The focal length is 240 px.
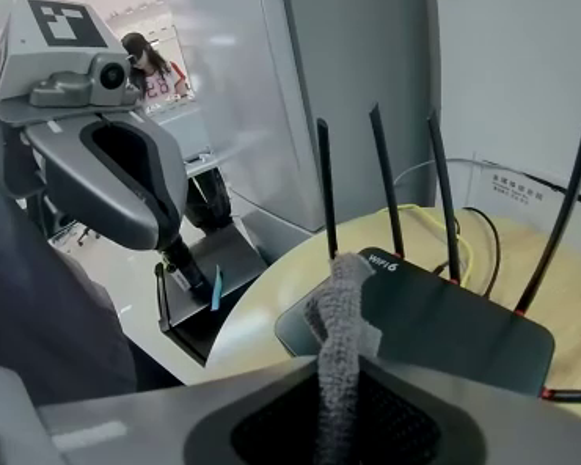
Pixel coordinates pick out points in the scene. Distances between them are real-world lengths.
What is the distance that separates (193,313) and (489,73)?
92.4 cm

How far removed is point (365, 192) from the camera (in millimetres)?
577

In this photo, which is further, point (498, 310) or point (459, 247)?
point (459, 247)

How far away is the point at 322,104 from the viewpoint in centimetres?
41.8

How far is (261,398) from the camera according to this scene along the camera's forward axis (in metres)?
0.07

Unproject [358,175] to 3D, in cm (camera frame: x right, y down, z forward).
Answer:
(16.0, -13.9, 54.1)

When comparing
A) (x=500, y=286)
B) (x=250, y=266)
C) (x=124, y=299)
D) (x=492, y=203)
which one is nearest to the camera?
(x=500, y=286)

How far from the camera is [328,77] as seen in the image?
401mm

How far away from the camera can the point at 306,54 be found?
35.8cm

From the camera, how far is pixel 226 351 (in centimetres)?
29.1

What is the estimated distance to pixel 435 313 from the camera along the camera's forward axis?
20.2 cm

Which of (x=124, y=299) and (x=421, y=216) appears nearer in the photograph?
(x=421, y=216)

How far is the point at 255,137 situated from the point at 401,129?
1.287 feet

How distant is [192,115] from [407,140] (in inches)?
34.14

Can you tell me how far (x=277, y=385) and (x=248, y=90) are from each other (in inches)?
19.81

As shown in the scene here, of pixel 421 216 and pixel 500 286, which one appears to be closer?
pixel 500 286

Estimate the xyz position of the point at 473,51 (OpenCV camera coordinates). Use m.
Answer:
(0.310, -0.338, 0.288)

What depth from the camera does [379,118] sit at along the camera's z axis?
0.23 meters

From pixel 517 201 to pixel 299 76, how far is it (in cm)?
45.9

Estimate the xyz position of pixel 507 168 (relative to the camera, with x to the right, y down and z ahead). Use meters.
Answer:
(0.394, -0.125, 0.319)

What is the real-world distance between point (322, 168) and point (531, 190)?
15.10 inches

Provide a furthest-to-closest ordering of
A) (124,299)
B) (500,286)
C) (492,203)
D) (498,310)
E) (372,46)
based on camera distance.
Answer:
(124,299) → (372,46) → (492,203) → (500,286) → (498,310)

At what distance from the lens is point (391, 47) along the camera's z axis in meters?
0.45
